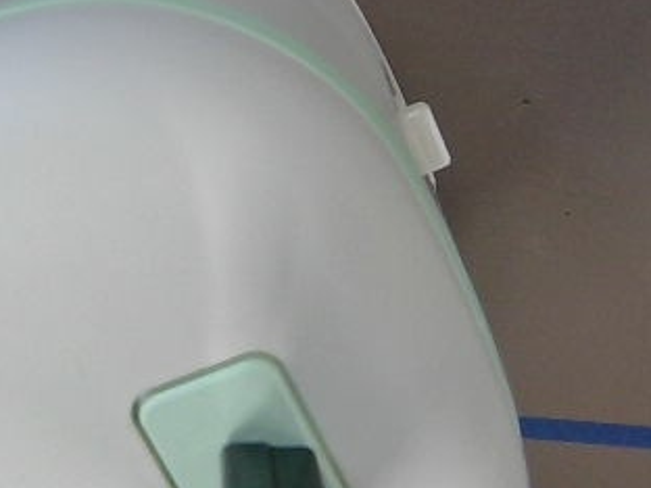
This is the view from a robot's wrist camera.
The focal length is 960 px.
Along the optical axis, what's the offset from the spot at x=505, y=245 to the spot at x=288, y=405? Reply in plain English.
Estimated -193 mm.
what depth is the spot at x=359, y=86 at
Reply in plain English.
The depth is 176 mm.
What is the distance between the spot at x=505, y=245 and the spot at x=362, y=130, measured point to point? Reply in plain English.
Roughly 195 mm.
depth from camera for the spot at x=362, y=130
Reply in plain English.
Depth: 159 mm.
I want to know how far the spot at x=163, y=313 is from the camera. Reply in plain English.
145 mm, roughly.
